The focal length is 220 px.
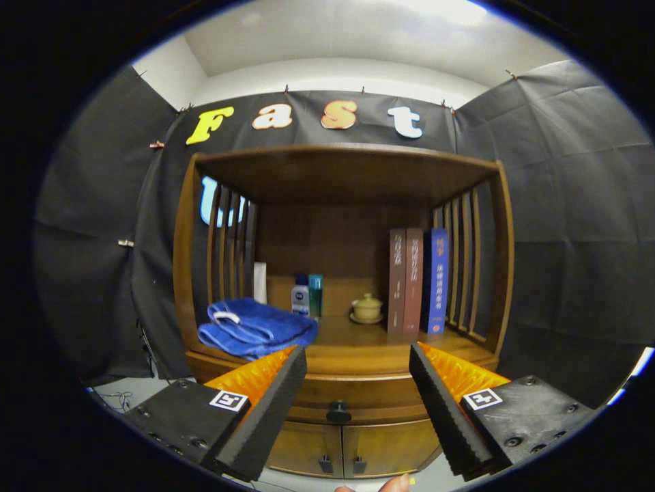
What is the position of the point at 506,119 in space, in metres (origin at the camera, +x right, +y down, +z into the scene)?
(0.855, -0.763, 0.665)

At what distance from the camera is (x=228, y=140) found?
105.0cm

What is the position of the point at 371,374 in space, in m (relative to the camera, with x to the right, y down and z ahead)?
(0.057, 0.214, 0.272)

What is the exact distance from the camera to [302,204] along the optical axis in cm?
64.3

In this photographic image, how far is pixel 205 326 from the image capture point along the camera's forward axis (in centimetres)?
33.4

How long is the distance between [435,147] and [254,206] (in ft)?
3.550

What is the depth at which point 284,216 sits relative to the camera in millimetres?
650

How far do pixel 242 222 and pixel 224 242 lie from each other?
0.390 ft

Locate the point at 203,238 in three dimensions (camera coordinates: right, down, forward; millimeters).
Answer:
(-599, -49, 959)

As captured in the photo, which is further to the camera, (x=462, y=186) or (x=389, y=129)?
(x=389, y=129)

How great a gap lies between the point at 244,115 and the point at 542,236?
165.0 cm

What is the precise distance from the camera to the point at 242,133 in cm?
105.5

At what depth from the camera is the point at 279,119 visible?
1.069m

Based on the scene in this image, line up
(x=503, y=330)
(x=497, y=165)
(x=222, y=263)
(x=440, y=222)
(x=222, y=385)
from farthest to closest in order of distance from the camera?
(x=440, y=222)
(x=222, y=263)
(x=497, y=165)
(x=503, y=330)
(x=222, y=385)

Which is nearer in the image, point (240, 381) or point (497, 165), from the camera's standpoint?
point (240, 381)

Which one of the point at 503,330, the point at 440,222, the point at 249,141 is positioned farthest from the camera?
the point at 249,141

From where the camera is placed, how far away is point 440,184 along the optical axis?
404 mm

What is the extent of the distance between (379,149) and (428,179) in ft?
0.479

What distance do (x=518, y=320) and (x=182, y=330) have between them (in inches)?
41.59

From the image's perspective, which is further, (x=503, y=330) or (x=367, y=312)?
(x=367, y=312)

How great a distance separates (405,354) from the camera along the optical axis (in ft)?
1.070

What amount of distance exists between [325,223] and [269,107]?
105.3 cm

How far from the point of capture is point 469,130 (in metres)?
0.966
